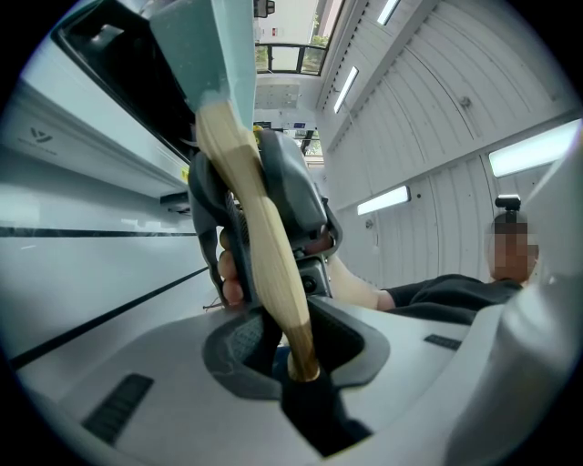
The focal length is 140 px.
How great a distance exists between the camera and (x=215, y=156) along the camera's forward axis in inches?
2.37

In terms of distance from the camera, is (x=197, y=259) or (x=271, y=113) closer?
(x=197, y=259)

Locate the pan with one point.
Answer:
[209,45]

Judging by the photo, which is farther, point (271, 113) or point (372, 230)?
point (271, 113)

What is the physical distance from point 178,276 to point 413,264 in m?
2.404

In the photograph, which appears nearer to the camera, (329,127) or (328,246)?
(328,246)

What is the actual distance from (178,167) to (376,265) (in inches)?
113.66

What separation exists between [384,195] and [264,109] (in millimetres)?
3852

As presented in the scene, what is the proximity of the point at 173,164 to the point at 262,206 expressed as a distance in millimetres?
97

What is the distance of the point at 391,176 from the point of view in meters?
1.783

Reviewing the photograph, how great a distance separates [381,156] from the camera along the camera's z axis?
189.5 cm

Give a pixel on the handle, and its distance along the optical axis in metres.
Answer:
(259, 246), 0.080 metres

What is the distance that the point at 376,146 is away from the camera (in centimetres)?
193.8

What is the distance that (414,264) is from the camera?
5.049ft

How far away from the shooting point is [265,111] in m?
3.129

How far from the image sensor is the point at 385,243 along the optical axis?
2.082m

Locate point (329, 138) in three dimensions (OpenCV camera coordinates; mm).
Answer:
(992, -2448, 3135)

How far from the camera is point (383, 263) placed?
215.9 centimetres

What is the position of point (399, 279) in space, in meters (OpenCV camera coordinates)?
(1.727, 0.767, 1.806)
